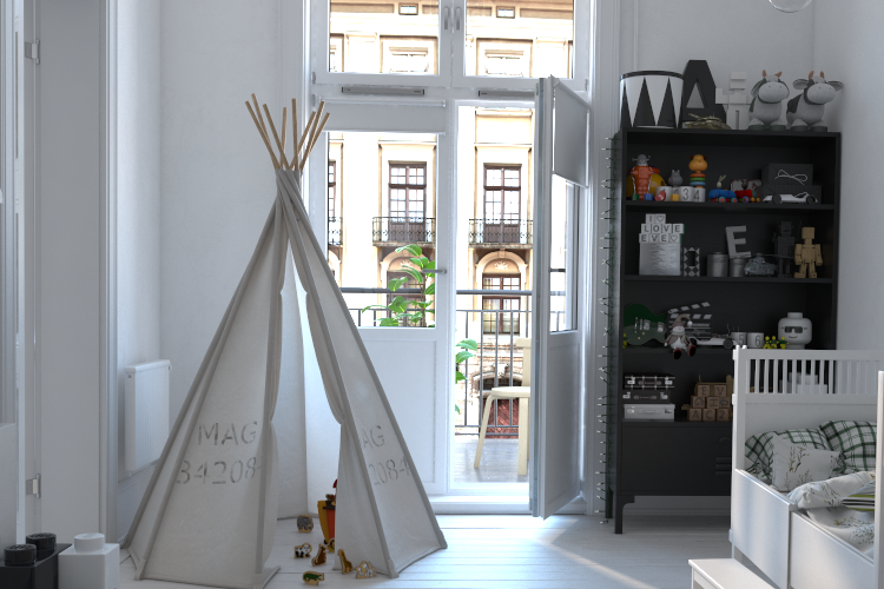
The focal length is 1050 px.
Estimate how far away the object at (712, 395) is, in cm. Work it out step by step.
Endpoints: (682, 405), (732, 405)
Real size ≈ 22.1 cm
Size in pixels = 732 - 682 = 50 px
Depth = focal length × real size / size in pixels = 1050 × 22.1 / 50 = 464.1 cm
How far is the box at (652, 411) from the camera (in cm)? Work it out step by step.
Endpoints: (623, 411), (674, 411)
Real size ≈ 21.8 cm
Size in pixels = 674 - 623 = 51 px
Depth = focal length × real size / size in pixels = 1050 × 21.8 / 51 = 448.8 cm
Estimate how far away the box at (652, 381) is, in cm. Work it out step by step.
Endpoints: (623, 381), (673, 381)
Real size ≈ 21.7 cm
Size in pixels = 673 - 623 = 50 px
Depth = focal length × real size / size in pixels = 1050 × 21.7 / 50 = 455.7 cm
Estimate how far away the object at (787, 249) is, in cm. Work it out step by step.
Endpoints: (788, 220), (780, 276)
Real size ≈ 24.7 cm
Size in pixels = √((788 - 780)² + (276 - 220)²) = 57 px
Depth = focal length × real size / size in pixels = 1050 × 24.7 / 57 = 455.0 cm
